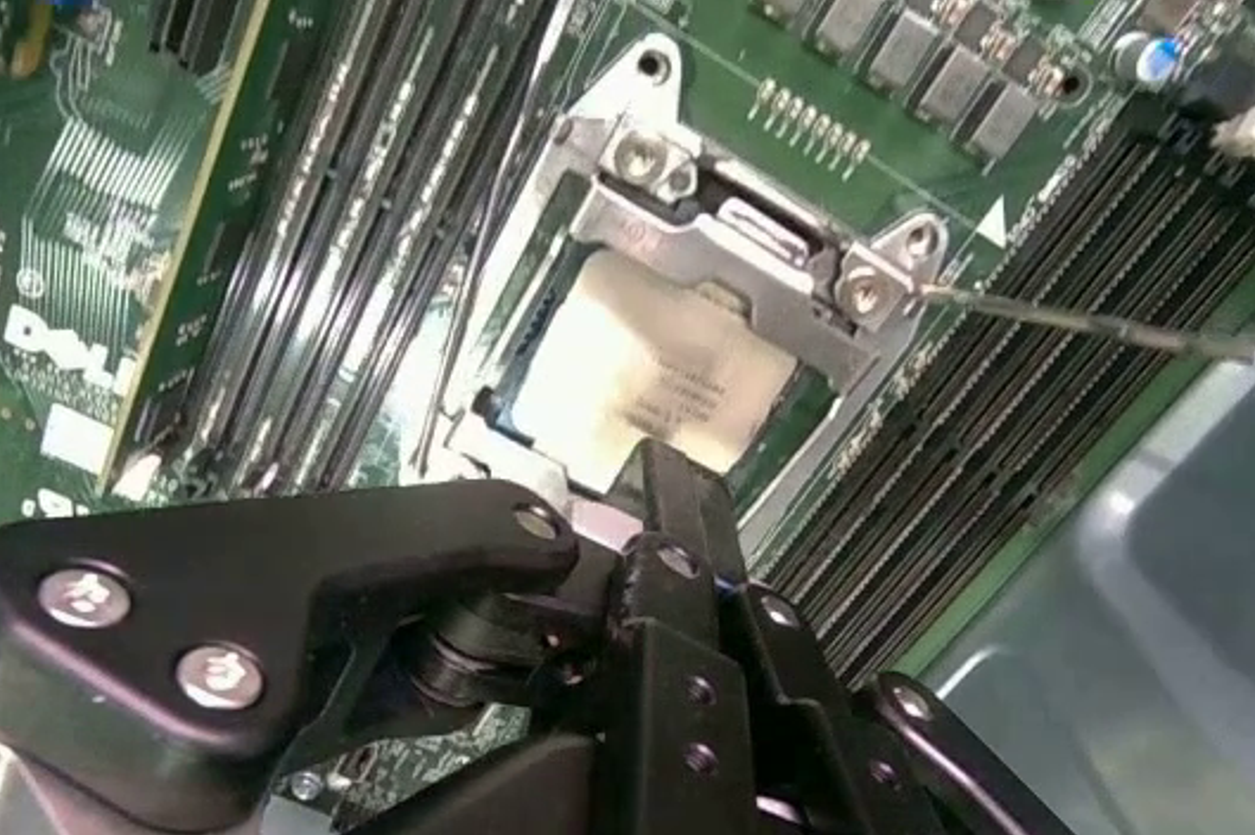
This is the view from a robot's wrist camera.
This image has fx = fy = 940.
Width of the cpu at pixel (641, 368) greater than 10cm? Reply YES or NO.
NO.
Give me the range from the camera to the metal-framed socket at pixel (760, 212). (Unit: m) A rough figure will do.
0.16m, roughly.
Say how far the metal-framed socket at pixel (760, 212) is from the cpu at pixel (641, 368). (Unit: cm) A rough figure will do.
Close to 3cm.
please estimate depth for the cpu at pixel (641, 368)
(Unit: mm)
It's 175mm away.
